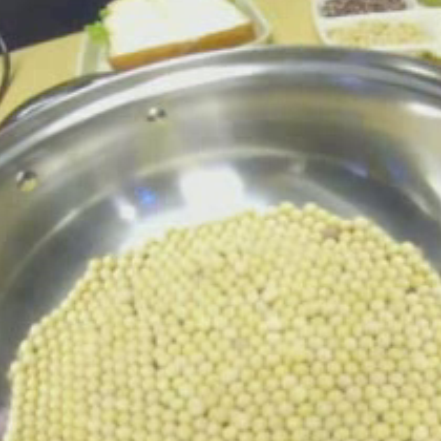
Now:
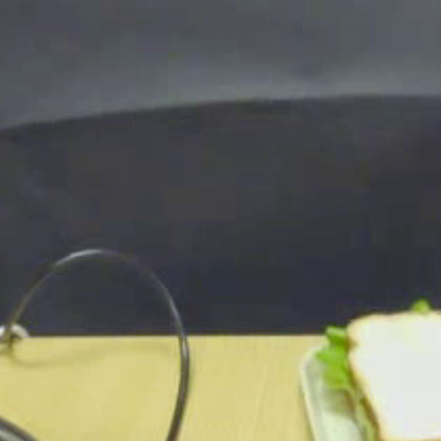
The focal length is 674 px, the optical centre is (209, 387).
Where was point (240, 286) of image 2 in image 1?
[67, 17]
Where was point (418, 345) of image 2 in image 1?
[161, 2]
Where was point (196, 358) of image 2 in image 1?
[19, 58]
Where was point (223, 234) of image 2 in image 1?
out of view
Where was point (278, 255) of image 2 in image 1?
out of view
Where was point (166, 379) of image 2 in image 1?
out of view
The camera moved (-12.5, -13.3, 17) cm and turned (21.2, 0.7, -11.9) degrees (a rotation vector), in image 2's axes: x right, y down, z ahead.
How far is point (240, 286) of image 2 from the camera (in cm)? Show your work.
In image 1: (67, 17)
Lens distortion: too large to triangulate
Depth by eye ≈ 62.6 cm
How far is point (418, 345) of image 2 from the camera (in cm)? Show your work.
In image 1: (161, 2)
Lens distortion: too large to triangulate
Depth by eye ≈ 40.7 cm
